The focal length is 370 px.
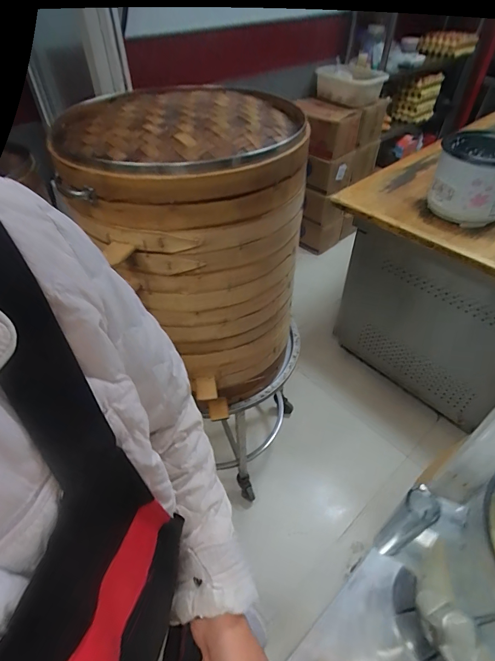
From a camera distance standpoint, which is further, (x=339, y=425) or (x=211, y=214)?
(x=339, y=425)

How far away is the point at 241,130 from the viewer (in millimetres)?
659

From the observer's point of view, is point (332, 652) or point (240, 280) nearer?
point (332, 652)

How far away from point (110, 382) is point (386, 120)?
8.404 feet

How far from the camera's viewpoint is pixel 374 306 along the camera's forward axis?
1638 millimetres

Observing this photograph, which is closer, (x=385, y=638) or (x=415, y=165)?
(x=385, y=638)

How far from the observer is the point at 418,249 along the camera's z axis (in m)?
1.259

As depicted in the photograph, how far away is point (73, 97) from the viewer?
0.997m

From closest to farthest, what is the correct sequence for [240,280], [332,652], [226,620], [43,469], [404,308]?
[43,469] < [226,620] < [332,652] < [240,280] < [404,308]

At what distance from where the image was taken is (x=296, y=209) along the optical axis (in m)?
0.760

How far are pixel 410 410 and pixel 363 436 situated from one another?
0.843 ft

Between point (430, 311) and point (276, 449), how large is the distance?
87.4 cm

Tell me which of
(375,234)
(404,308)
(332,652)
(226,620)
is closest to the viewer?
(226,620)

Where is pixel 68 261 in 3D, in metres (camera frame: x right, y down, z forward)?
(-0.094, -0.036, 0.192)

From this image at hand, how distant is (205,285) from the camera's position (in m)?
0.719

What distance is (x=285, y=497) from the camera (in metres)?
1.602

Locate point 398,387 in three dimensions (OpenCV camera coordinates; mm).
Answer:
(709, 269, 1719)

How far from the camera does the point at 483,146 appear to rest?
4.240ft

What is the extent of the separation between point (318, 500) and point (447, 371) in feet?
2.479

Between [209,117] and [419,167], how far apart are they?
1235 mm

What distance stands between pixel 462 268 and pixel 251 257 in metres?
0.835

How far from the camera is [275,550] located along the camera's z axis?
60.44 inches

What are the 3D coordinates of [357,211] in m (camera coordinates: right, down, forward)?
(0.409, -0.440, 1.357)
